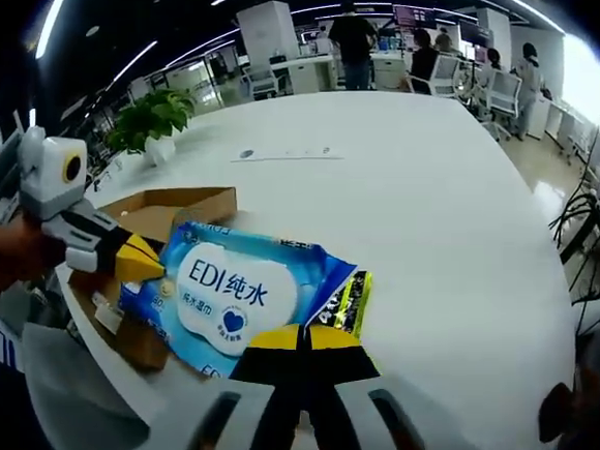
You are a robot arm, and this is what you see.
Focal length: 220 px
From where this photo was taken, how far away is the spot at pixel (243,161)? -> It's 52 cm away.
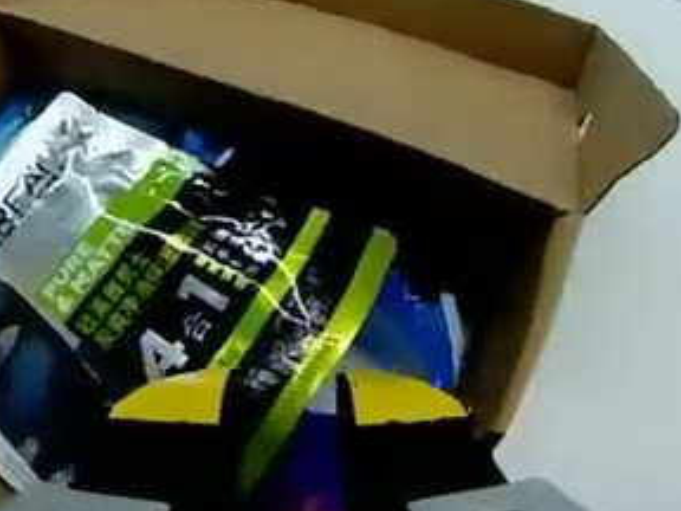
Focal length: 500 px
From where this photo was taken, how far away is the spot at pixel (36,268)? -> It's 15 cm away.
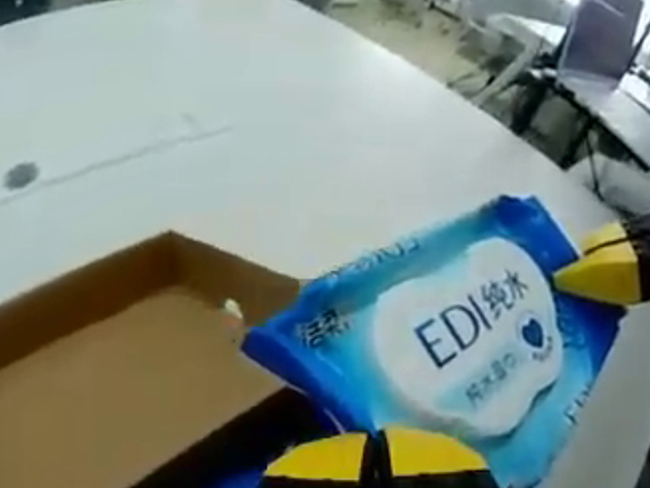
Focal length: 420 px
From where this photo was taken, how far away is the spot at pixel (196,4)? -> It's 79 cm away.
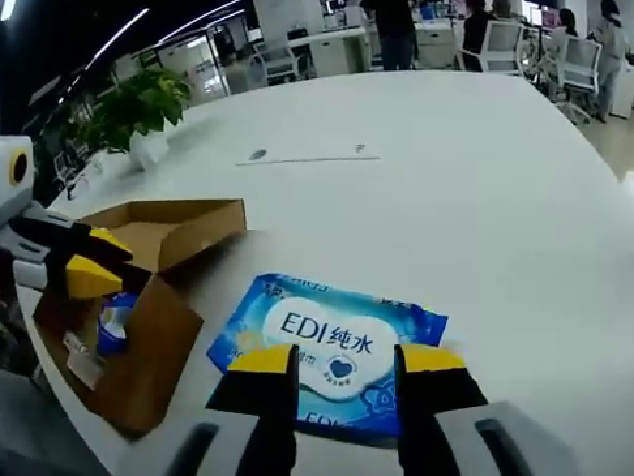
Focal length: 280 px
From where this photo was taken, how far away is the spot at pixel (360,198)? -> It's 36 cm away.
